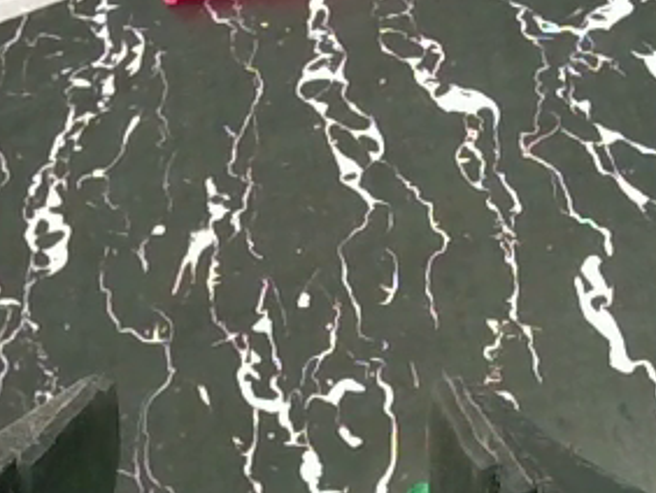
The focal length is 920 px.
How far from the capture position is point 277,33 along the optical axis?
49.3 centimetres

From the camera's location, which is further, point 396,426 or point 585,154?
point 585,154

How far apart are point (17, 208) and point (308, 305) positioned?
0.598ft

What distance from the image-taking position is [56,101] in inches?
20.36

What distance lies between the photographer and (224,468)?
370 mm

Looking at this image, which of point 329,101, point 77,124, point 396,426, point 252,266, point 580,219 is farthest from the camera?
point 77,124

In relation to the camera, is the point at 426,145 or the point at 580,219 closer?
the point at 580,219

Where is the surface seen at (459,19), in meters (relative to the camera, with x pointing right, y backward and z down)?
(0.065, -0.460, -0.112)

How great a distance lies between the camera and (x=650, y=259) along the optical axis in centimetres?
36.4

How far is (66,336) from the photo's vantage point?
0.429 metres

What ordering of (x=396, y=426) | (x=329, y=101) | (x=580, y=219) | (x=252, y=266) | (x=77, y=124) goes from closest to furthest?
(x=396, y=426), (x=580, y=219), (x=252, y=266), (x=329, y=101), (x=77, y=124)

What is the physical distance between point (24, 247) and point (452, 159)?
0.220 m

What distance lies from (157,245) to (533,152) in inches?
7.13

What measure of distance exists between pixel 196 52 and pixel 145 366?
187 mm

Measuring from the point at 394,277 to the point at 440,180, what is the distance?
0.171 ft

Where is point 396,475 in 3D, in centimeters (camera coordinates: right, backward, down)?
(2.6, -34.8, 8.8)

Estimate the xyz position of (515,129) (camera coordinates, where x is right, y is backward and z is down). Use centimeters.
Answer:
(8.4, -41.5, -5.2)

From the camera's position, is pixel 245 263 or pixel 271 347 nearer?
pixel 271 347

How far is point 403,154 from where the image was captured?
0.427 metres

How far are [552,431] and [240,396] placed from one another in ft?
0.424

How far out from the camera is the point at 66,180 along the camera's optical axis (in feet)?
1.582

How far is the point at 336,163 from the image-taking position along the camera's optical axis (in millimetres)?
435

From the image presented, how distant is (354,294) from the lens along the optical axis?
15.56 inches
